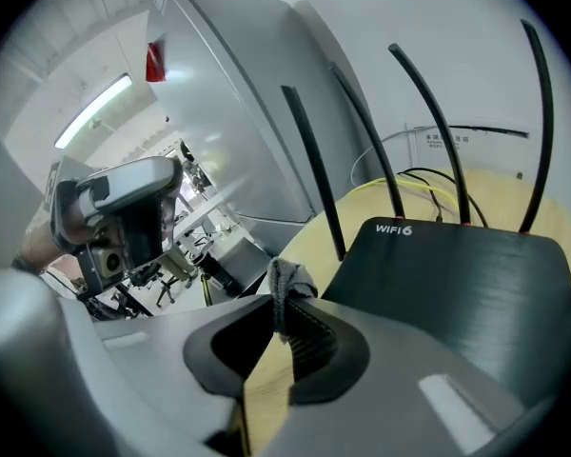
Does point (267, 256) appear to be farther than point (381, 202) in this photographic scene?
Yes

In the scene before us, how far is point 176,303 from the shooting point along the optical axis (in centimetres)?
154.1

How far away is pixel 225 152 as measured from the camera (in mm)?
361

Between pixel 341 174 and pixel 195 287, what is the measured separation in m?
2.030

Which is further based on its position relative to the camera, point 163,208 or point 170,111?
point 170,111

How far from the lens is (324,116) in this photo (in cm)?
38.1

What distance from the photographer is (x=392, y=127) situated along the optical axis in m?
0.279

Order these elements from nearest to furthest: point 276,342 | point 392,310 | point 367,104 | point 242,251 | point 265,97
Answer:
point 392,310 < point 276,342 < point 265,97 < point 367,104 < point 242,251

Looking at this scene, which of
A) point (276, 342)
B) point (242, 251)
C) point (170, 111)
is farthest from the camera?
point (242, 251)

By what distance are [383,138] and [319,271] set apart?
0.414 metres

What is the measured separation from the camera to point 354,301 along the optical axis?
0.104m

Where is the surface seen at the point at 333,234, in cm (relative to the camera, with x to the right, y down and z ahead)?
(5.2, 0.7, 15.1)

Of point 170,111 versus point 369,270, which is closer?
point 369,270

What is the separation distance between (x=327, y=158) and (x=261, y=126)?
9.55 inches

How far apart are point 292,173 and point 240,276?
50.8cm

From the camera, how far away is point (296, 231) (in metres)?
0.401

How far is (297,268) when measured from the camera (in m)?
0.112

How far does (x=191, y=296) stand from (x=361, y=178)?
2080mm

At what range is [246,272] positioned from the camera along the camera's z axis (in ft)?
2.025

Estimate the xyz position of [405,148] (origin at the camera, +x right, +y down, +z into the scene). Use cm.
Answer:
(32.3, -21.4, 28.7)

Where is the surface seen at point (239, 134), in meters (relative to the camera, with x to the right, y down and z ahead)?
(-0.102, -0.208, 0.277)

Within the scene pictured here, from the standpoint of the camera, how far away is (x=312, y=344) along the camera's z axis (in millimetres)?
71

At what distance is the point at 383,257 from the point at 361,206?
0.535ft
